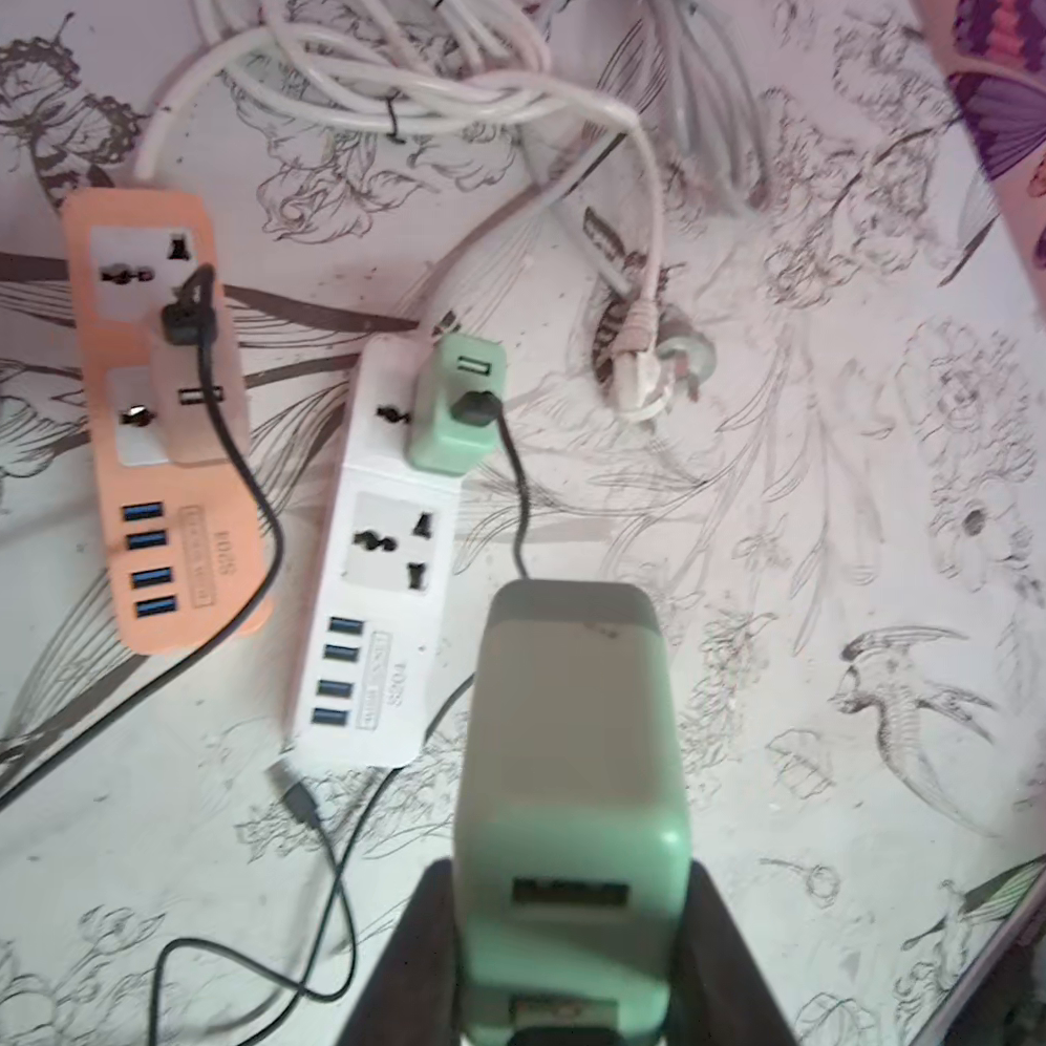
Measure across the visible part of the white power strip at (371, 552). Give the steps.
Actual size ≈ 5.0 cm
Edge pixels: (323, 545), (452, 565)
Size in pixels = √((452 − 323)² + (565 − 545)²) = 131 px
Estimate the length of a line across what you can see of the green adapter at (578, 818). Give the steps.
Actual size ≈ 2.4 cm
Edge pixels: (456, 817), (687, 820)
Size in pixels = √((687 − 456)² + (820 − 817)²) = 231 px
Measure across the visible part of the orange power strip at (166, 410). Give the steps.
Actual size ≈ 15.7 cm
Edge pixels: (139, 190), (196, 644)
Size in pixels = √((196 − 139)² + (644 − 190)²) = 458 px
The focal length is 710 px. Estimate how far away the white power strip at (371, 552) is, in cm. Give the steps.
Depth = focal length × actual size / size in pixels = 710 × 5.0 / 131 = 27.1 cm
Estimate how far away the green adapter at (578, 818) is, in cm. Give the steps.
Depth = focal length × actual size / size in pixels = 710 × 2.4 / 231 = 7.4 cm
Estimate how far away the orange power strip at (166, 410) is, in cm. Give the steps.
Depth = focal length × actual size / size in pixels = 710 × 15.7 / 458 = 24.3 cm
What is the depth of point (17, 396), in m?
0.261
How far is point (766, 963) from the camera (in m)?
0.357
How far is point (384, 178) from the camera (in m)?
0.335
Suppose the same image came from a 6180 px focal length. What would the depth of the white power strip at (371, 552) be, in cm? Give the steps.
Depth = focal length × actual size / size in pixels = 6180 × 5.0 / 131 = 235.9 cm
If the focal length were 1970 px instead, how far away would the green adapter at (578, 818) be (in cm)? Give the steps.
Depth = focal length × actual size / size in pixels = 1970 × 2.4 / 231 = 20.5 cm
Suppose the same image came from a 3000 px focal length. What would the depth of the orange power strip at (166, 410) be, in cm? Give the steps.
Depth = focal length × actual size / size in pixels = 3000 × 15.7 / 458 = 102.8 cm
